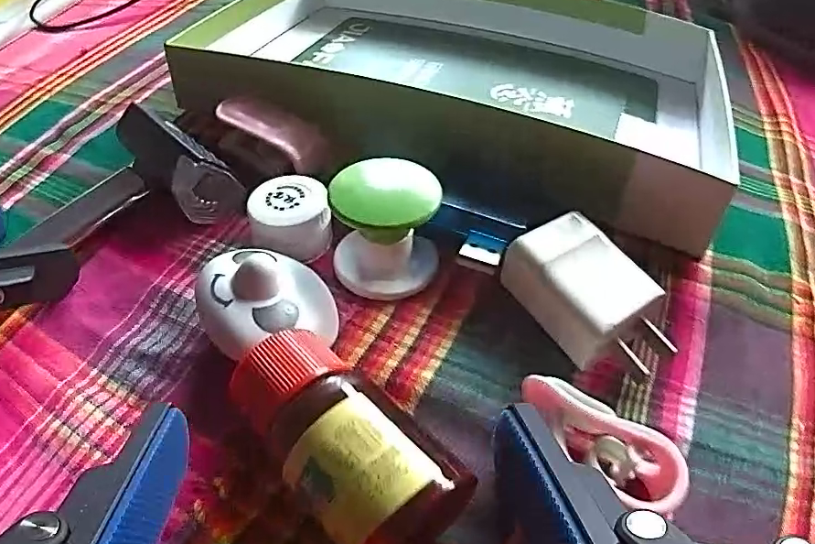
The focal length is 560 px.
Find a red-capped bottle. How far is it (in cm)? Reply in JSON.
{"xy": [367, 471], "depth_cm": 10.2}
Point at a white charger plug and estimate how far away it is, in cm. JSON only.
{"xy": [565, 272], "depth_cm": 14.9}
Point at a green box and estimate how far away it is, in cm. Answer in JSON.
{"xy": [560, 99], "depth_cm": 24.4}
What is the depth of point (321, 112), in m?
0.22
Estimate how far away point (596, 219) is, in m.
0.19
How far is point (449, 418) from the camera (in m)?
0.14
